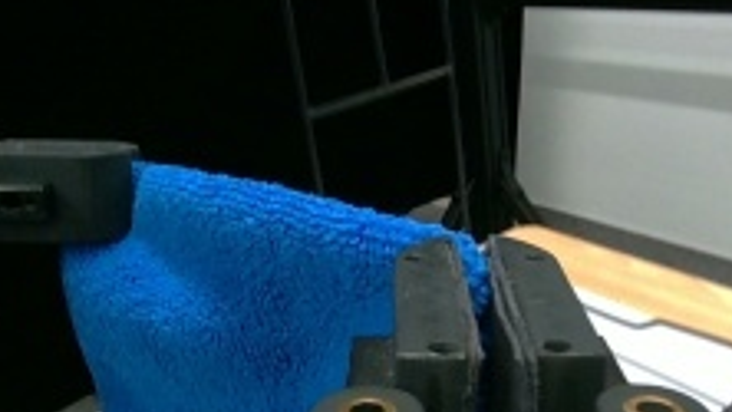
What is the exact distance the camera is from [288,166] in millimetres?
1507

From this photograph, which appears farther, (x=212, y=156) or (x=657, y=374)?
(x=212, y=156)

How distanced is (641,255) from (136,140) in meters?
1.177

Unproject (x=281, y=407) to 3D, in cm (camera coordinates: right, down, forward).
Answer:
(-1.8, 4.4, 15.6)

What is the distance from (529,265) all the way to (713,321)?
1.549 feet

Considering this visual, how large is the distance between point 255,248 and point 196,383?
4.5 centimetres

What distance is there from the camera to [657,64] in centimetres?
151.9

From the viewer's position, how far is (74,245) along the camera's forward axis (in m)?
0.201

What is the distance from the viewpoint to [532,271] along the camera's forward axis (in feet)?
0.313

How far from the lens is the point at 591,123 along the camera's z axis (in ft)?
5.592

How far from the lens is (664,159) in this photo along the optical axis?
158.4cm

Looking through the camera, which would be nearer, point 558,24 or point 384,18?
point 384,18

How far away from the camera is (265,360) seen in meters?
0.157

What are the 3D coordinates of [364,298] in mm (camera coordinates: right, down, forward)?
(0, 16, 126)

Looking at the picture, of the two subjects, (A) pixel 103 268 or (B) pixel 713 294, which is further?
(B) pixel 713 294

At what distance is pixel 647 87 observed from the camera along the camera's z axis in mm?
1561

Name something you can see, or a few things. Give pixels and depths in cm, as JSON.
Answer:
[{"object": "blue cloth", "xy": [235, 351], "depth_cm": 16.4}]

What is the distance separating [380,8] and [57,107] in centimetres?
67.1
